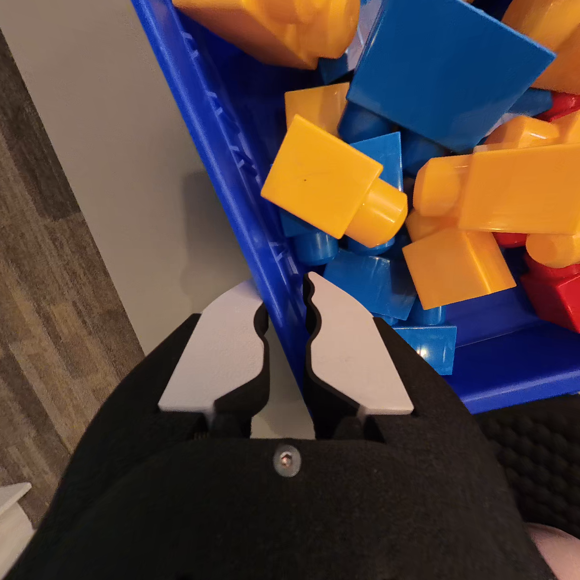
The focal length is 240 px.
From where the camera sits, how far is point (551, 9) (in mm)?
96

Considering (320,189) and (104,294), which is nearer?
(320,189)

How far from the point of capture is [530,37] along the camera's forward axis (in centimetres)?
10.1

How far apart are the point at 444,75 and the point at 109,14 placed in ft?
0.752

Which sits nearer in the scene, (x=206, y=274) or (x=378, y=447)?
(x=378, y=447)

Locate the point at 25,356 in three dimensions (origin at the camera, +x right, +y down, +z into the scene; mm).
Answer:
(-1304, 330, 1199)

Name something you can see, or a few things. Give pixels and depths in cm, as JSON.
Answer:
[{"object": "large blue block", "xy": [445, 72], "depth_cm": 9.5}, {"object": "yellow single-stud block", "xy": [320, 175], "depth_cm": 9.5}, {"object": "blue bin", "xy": [219, 150], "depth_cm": 9.9}]

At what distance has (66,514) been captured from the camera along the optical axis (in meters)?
0.045

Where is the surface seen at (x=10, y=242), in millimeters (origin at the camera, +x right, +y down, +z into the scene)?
(-1211, -207, 1053)

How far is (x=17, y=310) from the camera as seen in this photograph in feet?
3.730

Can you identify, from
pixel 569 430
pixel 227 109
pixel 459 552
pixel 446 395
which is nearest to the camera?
pixel 459 552

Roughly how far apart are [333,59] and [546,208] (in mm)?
119

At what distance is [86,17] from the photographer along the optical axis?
6.80 inches

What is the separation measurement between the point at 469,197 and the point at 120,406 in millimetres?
144

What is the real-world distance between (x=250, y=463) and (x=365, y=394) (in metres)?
0.034

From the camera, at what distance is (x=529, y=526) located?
0.704 feet

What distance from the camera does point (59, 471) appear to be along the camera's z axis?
1.374m

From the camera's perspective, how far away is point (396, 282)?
156 mm
